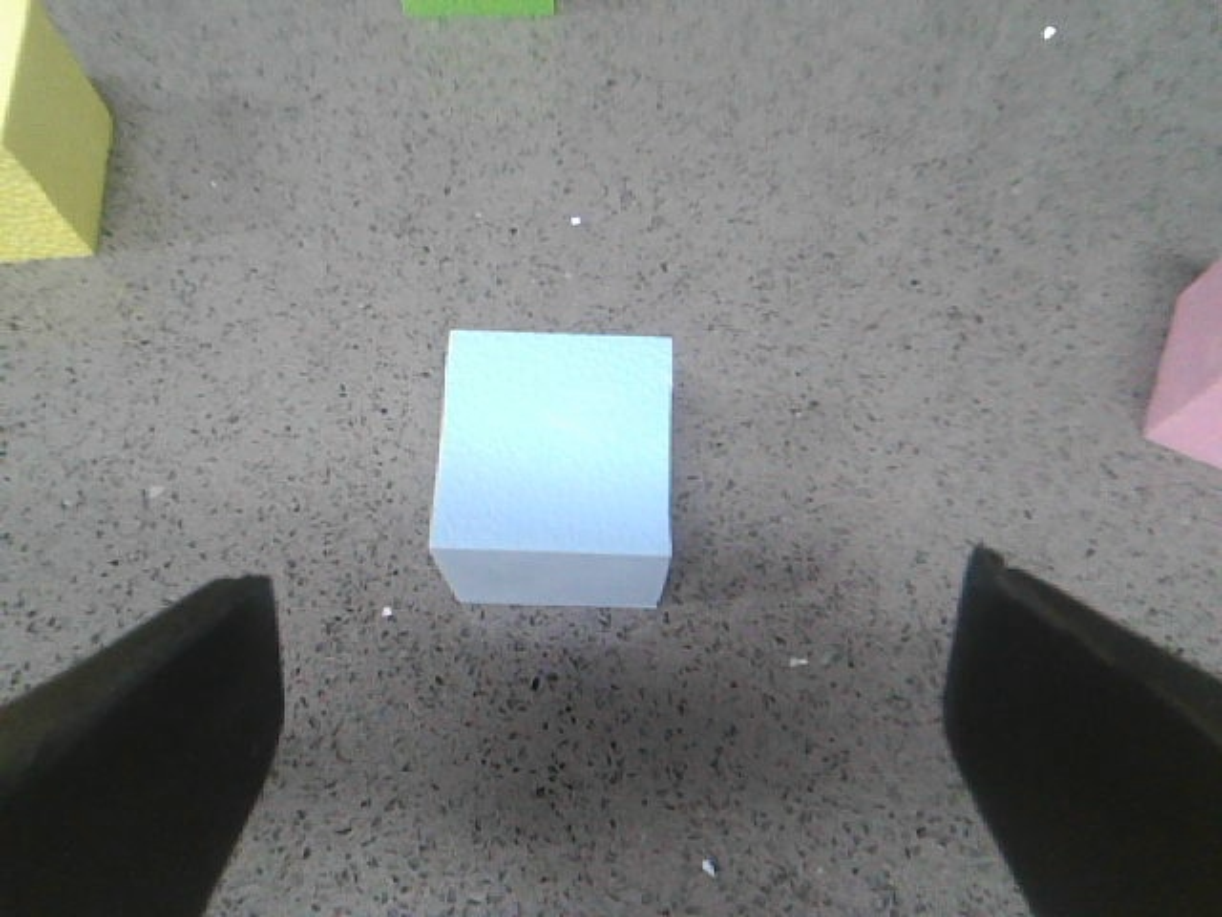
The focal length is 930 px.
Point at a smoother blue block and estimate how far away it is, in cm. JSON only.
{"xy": [554, 469], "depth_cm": 23.5}
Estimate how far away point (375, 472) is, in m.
0.30
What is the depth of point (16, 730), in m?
0.07
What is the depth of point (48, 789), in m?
0.06
